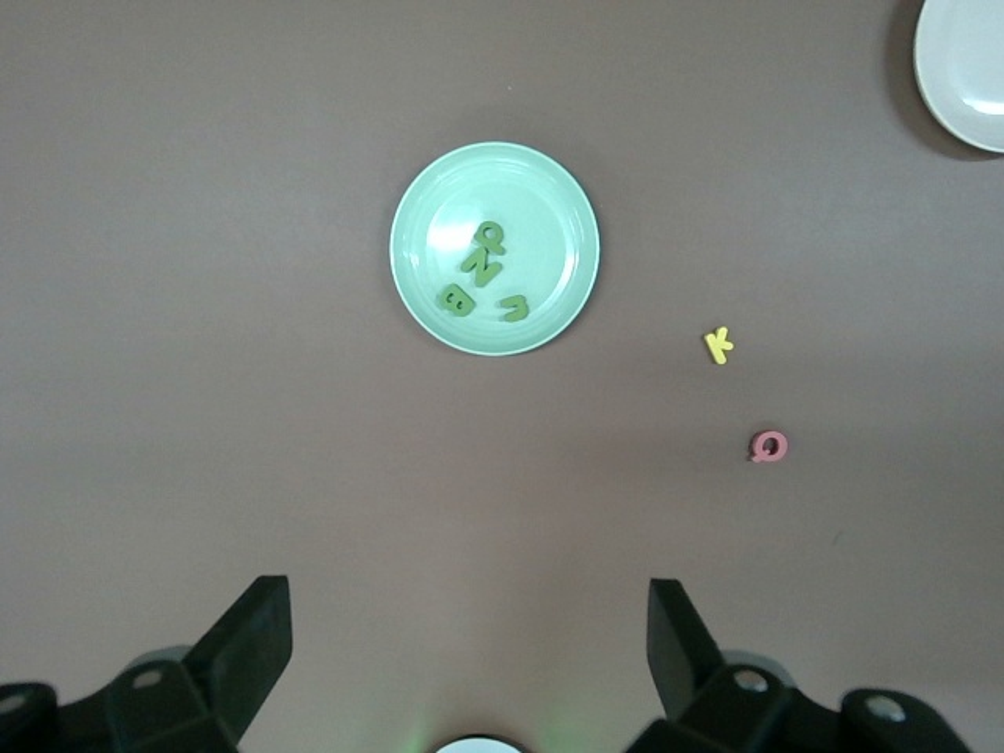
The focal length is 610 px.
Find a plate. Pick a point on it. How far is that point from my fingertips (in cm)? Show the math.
Where the fingertips would meet: at (468, 613), depth: about 16.4 cm
Plate: at (493, 234), depth: about 59.3 cm
Forward = object depth - fingertip depth = 59.3 - 16.4 = 42.9 cm
Right of the fingertips: about -0.3 cm
Down from the fingertips: about -20.7 cm
Straight-line distance = sqrt(forward^2 + right^2 + down^2) = sqrt(42.9^2 + (-0.3)^2 + (-20.7)^2) = 47.6 cm
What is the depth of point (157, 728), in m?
0.09
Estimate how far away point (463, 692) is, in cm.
68.9
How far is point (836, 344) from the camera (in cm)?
61.0
